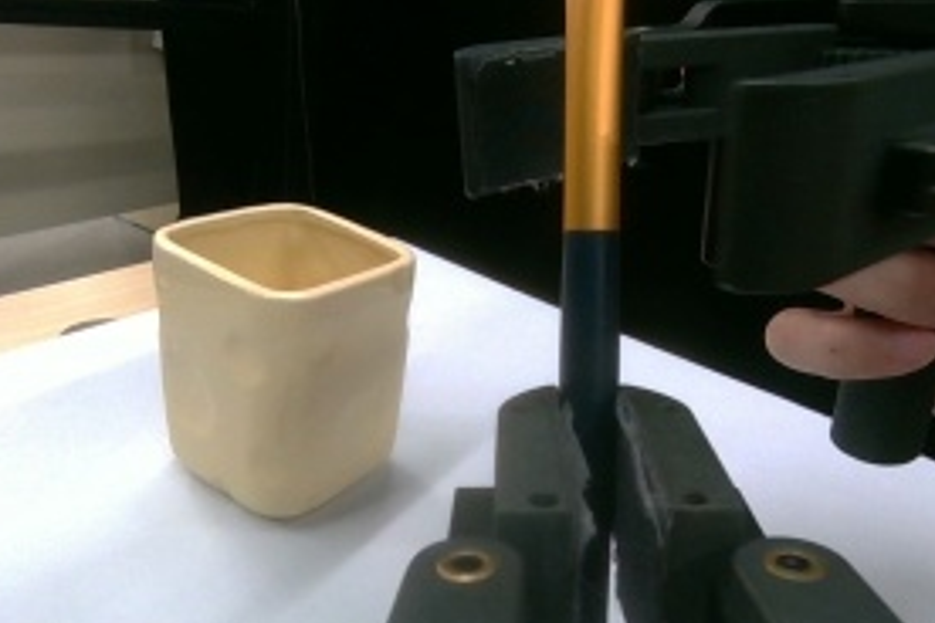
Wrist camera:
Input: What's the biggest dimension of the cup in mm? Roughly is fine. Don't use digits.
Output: One hundred forty millimetres
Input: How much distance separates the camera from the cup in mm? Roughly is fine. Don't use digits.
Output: Two hundred eighty-two millimetres
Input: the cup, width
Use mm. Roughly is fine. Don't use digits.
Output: Ninety-nine millimetres
